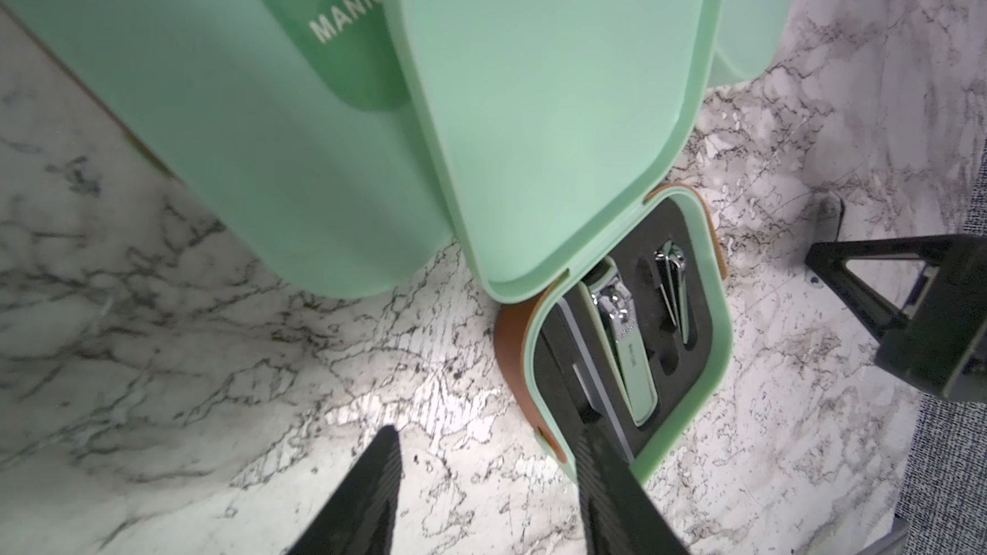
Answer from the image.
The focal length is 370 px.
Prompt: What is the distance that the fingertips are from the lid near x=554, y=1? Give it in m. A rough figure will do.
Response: approx 0.10 metres

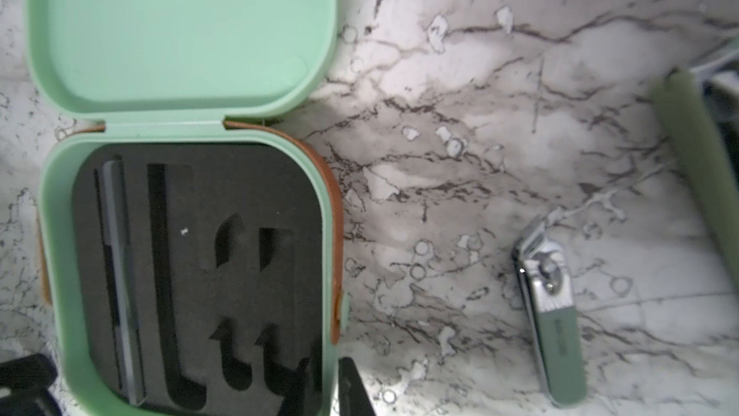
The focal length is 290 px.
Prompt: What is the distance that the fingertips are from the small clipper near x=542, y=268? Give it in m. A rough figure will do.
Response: approx 0.07 metres

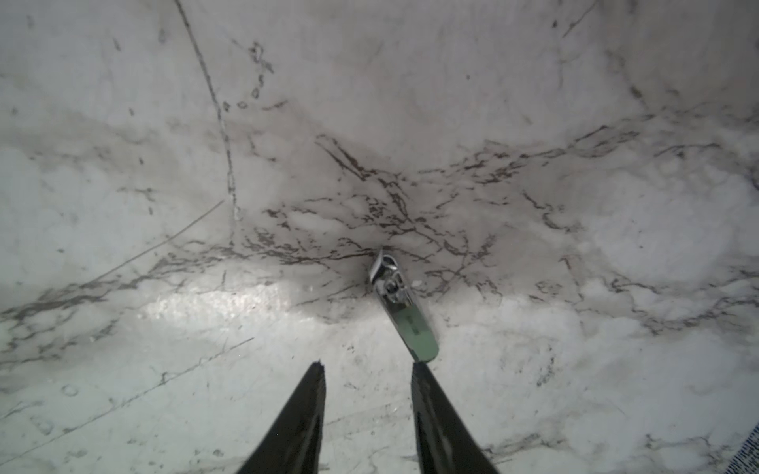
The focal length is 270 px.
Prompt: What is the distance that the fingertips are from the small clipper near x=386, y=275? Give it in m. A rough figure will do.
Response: approx 0.04 metres

